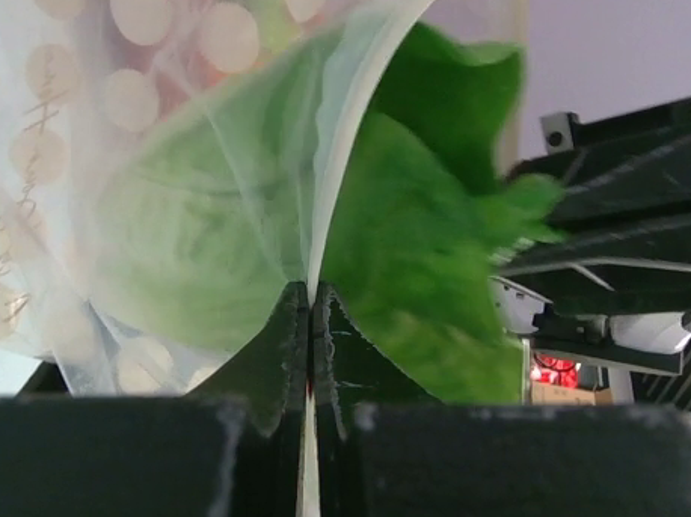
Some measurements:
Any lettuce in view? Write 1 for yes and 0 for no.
1

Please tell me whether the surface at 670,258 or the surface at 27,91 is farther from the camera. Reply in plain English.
The surface at 27,91 is more distant.

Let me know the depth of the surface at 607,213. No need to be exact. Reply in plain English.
The surface at 607,213 sits about 18 cm away.

